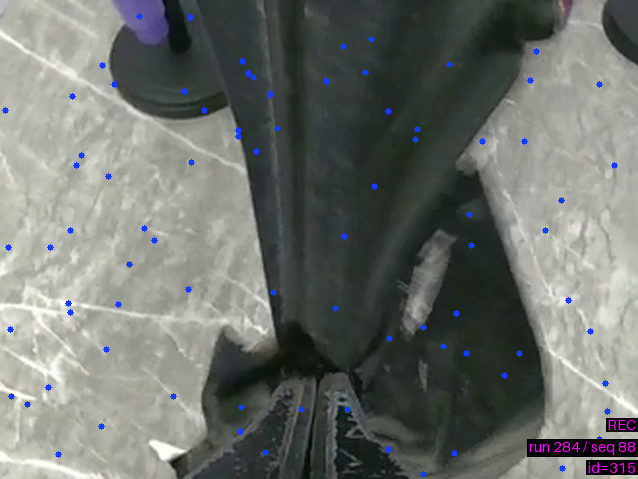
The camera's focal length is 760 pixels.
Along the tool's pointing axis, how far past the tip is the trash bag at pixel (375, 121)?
20 mm.
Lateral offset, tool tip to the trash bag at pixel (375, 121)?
It comes to 9 mm right.
